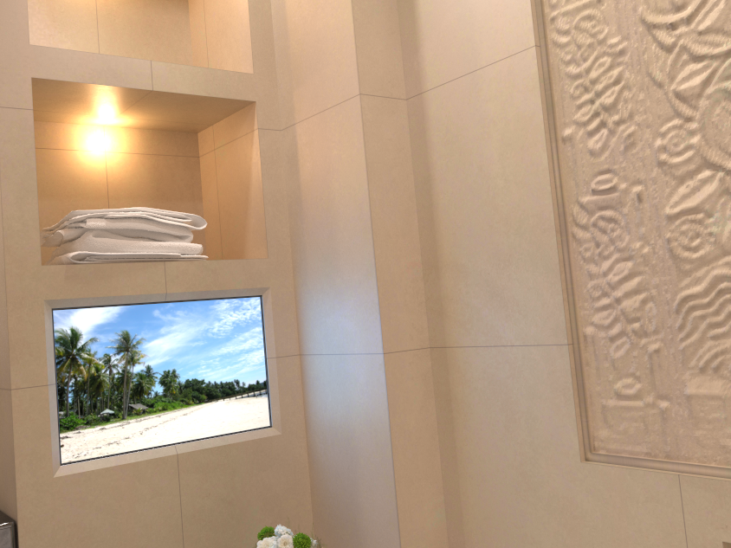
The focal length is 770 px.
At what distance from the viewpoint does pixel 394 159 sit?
193 centimetres

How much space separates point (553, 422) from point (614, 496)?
0.62ft

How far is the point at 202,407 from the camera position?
1.98m

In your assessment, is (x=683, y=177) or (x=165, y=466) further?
(x=165, y=466)

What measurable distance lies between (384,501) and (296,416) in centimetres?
38

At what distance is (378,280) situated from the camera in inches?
73.5

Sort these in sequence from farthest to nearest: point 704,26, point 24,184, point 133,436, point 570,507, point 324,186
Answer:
1. point 324,186
2. point 133,436
3. point 24,184
4. point 570,507
5. point 704,26

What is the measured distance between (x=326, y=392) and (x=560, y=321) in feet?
2.29

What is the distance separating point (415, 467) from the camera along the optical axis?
6.17 feet

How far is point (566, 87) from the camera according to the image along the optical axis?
1.62 meters

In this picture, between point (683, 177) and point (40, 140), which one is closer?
point (683, 177)

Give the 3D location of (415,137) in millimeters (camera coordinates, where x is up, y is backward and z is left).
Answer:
(350, -1956, -127)

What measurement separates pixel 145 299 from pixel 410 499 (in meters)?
0.81

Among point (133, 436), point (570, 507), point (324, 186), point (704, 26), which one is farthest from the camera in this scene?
point (324, 186)

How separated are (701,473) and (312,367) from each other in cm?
102

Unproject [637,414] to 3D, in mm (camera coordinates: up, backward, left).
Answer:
(-273, -1523, -530)

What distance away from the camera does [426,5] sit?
1.90 m

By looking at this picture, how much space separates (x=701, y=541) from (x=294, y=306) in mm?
1160

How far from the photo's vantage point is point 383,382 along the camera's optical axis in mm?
1860

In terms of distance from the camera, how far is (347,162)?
76.3 inches

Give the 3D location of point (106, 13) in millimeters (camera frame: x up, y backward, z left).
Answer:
(789, -2280, 783)

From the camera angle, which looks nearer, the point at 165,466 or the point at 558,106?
the point at 558,106

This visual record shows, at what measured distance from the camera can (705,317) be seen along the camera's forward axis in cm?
141
